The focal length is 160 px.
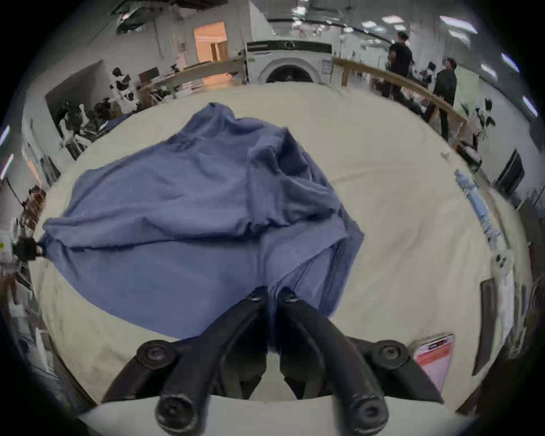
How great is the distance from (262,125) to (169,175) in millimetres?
190

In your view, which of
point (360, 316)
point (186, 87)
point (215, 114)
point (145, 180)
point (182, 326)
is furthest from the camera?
point (186, 87)

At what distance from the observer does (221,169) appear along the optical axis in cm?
24.2

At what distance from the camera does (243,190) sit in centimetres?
21.6

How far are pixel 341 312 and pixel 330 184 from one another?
14.0cm

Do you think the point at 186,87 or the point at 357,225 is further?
the point at 186,87

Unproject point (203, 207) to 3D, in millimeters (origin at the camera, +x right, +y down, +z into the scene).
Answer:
(-92, -14, 204)

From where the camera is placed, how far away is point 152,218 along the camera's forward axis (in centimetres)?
18.8

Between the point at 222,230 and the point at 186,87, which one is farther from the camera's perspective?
the point at 186,87

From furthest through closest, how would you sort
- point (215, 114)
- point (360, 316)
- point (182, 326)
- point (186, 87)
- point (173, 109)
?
point (186, 87), point (173, 109), point (215, 114), point (182, 326), point (360, 316)

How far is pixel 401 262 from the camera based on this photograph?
127mm

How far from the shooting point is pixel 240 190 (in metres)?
0.217

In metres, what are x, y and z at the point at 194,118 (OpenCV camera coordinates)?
(-0.140, -0.178, 0.232)

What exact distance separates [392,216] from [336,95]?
0.516m

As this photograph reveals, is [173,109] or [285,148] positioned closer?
[285,148]

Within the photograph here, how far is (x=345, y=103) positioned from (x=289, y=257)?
1.635 ft

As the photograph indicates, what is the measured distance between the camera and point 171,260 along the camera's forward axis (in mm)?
174

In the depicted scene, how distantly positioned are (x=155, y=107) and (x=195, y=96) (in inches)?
12.24

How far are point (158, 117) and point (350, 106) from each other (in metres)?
0.676

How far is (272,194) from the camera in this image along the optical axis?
0.651 feet

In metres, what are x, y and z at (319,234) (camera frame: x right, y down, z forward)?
(0.054, 0.019, 0.179)

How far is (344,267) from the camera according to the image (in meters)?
0.161

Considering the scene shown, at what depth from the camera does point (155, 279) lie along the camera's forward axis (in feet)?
0.526
